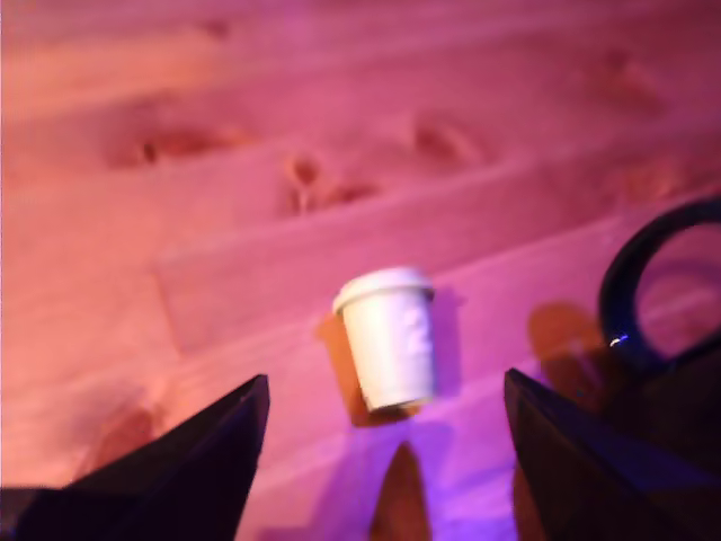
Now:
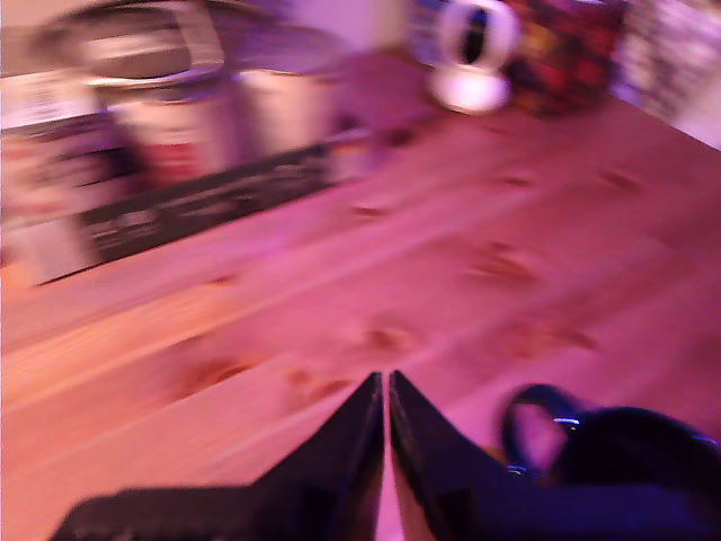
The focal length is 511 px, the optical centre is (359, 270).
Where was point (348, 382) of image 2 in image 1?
[379, 190]
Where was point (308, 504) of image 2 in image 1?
on the gripper
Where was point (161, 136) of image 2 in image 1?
out of view
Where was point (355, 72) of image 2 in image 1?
out of view
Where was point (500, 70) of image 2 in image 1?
out of view
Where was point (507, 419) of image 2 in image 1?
[627, 264]
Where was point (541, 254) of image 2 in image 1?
[669, 76]
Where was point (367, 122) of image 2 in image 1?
out of view
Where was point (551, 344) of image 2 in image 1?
[674, 190]
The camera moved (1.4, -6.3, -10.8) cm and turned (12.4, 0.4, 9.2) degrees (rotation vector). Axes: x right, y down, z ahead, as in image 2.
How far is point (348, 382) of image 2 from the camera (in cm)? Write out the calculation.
Same point in image 1: (379, 190)
Lens distortion: small
Corrected for the turn = (379, 190) rotated by (-12.4, -0.4, -9.2) degrees = (371, 299)
Parallax in y = 299 - 382 = -83 px
Pixels from centre = 299 - 270 = 29 px
Depth = (focal length * move down - pixels from centre * move ahead) / parallax = (511 * (-6.3) - 29 * (-10.8)) / (-83) = (-3219.3 - (-313.2)) / (-83) = -2906.1 / (-83) = 35.0 cm
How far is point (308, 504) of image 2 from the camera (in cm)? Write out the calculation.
Same point in image 1: it moves with the camera, so can't triangulate
Estimated depth ≈ 5.8 cm
